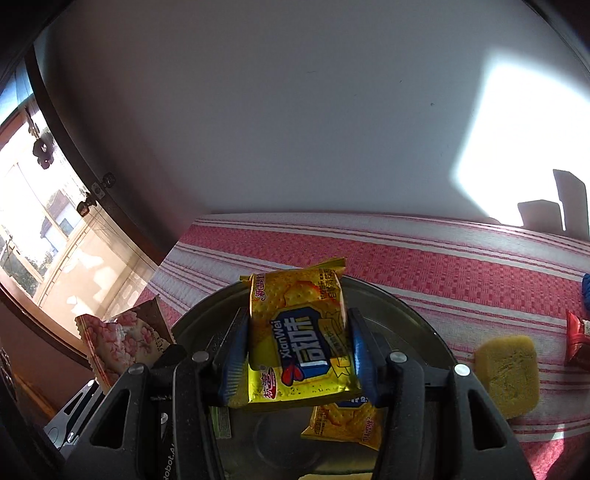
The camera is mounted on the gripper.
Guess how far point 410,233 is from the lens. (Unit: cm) Roughly 24.3 cm.
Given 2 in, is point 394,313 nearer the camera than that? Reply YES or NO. NO
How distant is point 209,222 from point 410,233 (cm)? My estimate is 37.6 cm.
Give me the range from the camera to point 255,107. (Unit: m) Approximately 0.241 m.
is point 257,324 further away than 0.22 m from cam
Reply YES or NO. NO
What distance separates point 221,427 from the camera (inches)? It's about 6.0 in away.
